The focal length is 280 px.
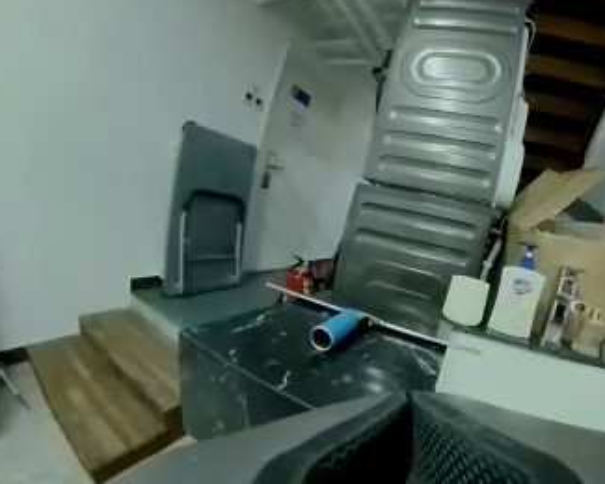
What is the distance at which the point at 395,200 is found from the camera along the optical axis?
94.4 centimetres

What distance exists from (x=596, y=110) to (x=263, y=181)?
2.85 meters

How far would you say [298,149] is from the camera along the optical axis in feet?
9.76

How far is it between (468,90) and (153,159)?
183.4cm

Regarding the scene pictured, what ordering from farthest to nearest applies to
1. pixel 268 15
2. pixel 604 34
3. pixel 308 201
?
1. pixel 308 201
2. pixel 268 15
3. pixel 604 34

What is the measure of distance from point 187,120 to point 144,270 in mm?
1039

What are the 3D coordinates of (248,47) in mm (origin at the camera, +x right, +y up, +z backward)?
(-521, 1539, -2135)

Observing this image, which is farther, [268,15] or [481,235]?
[268,15]

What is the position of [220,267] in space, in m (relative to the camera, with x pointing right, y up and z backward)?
(-0.632, -0.187, -2.261)

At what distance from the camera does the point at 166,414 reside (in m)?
1.08

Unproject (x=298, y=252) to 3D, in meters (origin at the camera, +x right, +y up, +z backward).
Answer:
(-0.047, -0.119, -3.384)

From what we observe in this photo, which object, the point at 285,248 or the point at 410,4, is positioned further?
the point at 285,248

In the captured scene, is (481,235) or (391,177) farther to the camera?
(391,177)

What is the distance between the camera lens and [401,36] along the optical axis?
3.041 ft

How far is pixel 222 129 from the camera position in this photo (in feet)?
7.20

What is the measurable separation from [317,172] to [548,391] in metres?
3.21

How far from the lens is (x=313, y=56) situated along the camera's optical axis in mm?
2740

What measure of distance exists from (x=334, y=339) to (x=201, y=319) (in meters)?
1.57

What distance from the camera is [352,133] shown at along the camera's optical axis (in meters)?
3.45

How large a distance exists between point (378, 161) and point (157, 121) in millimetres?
1535

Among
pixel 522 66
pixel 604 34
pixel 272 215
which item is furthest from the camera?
pixel 272 215

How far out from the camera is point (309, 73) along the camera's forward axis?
109.33 inches

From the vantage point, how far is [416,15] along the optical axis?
89.4 cm
